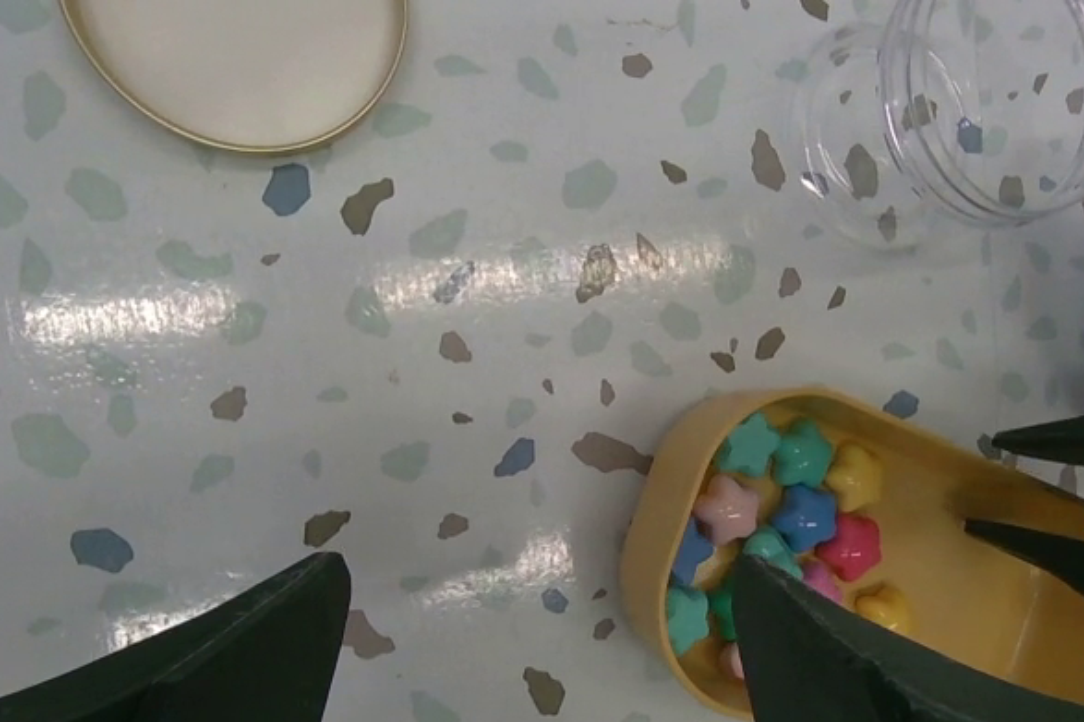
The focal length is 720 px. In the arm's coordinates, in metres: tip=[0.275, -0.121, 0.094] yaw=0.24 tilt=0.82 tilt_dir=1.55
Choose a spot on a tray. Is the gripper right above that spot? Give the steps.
Tray: at (1036, 628)
Going straight down, the gripper lands at: (478, 511)
Gap right in the image: about 0.224 m
Gap up in the image: about -0.056 m
Image right, in the arm's axes = (cos(yaw), sin(yaw)) = (cos(0.24), sin(0.24)) = (0.971, 0.238)
Image up, in the arm's axes = (-sin(yaw), cos(yaw)) = (-0.238, 0.971)
Move = gap right * image right + gap up * image up = 0.224 * (0.971, 0.238) + (-0.056) * (-0.238, 0.971) = (0.231, -0.001) m
Goal = tip + move = (0.275, -0.121) + (0.231, -0.001) = (0.506, -0.122) m
Length of the move = sqrt(0.231^2 + (-0.001)^2) = 0.231 m
Lined up (within 0.02 m)? 0.231 >= 0.02, so no
